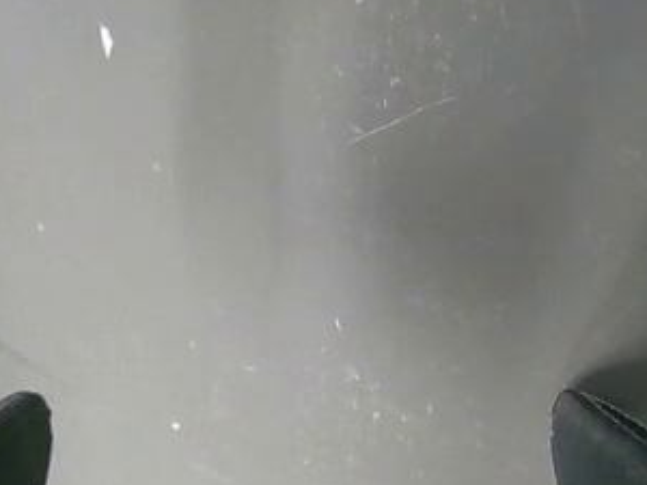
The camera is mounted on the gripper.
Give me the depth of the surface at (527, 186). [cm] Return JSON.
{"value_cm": 13.7}
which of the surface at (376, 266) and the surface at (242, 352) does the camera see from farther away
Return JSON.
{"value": "surface at (242, 352)"}
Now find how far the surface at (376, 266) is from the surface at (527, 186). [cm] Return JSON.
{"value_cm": 3.8}
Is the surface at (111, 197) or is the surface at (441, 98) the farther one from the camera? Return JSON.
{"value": "surface at (111, 197)"}
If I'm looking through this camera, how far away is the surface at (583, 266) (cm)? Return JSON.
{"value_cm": 13.7}
